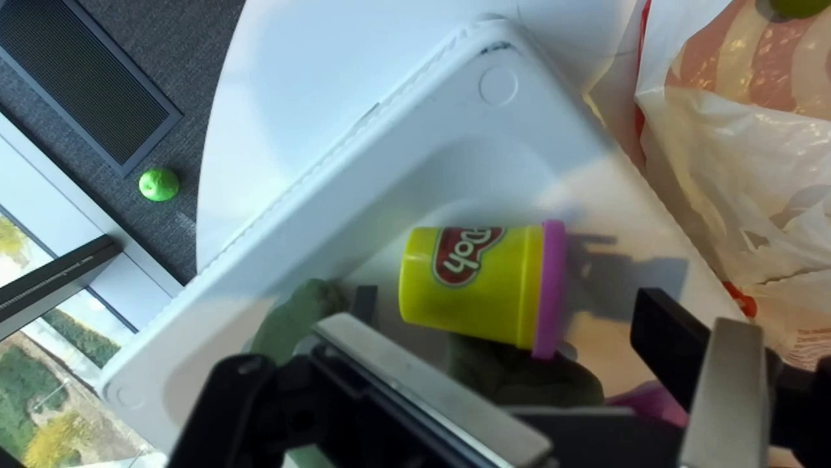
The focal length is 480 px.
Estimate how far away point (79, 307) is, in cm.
138.9
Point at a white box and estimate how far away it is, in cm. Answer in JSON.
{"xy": [454, 116], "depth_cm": 17.4}
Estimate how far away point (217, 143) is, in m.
0.364
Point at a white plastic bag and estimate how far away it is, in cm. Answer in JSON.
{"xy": [746, 181], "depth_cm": 24.5}
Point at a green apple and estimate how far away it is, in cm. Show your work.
Location: (159, 184)
Opposite edges: (159, 168), (159, 201)
Apparent span = 201 - 168 = 33 px
Actual span ~ 8.3 cm
Distance from the camera = focal length * actual span / apparent span = 480 * 8.3 / 33 = 120.7 cm
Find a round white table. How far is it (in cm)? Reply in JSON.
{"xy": [280, 110], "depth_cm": 34.9}
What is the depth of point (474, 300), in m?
0.163
